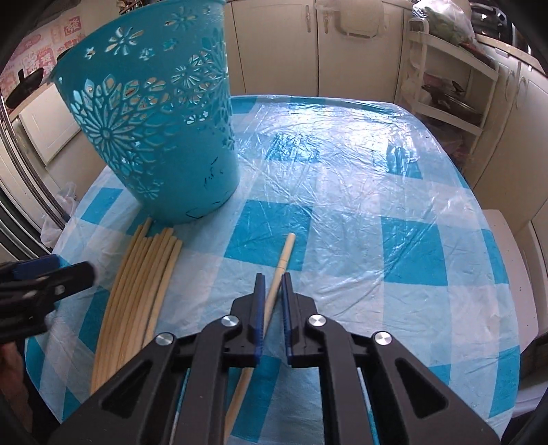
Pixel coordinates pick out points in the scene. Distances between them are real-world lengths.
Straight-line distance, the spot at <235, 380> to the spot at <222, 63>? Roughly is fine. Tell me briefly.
My estimate is 191mm.
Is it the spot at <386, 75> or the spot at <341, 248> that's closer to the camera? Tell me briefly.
The spot at <341, 248> is closer to the camera.
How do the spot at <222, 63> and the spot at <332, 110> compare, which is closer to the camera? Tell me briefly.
That's the spot at <222, 63>.
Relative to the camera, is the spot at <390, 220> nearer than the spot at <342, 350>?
no
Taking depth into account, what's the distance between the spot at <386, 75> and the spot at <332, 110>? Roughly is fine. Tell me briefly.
Approximately 755mm.
